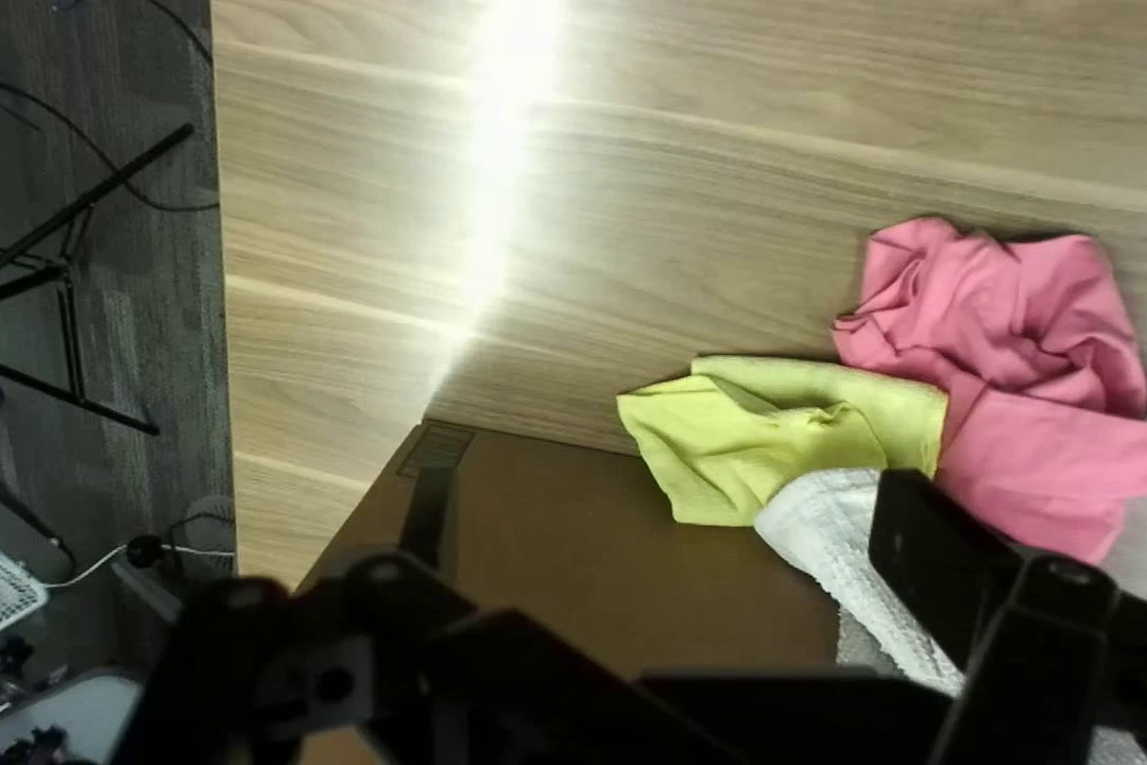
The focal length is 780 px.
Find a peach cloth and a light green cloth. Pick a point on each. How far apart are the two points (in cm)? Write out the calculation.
Peach cloth: at (991, 320), depth: about 46.8 cm
Light green cloth: at (759, 421), depth: about 50.1 cm
Difference in the image plane: about 14.3 cm
Depth difference = 50.1 - 46.8 = 3.3 cm
Distance = sqrt(difference in the image plane^2 + depth difference^2) = sqrt(14.3^2 + 3.3^2) = 14.7 cm
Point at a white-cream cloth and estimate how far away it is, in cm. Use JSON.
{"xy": [811, 524], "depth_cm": 43.7}
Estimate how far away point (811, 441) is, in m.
0.504
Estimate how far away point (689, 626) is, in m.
0.435
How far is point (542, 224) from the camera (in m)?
0.532
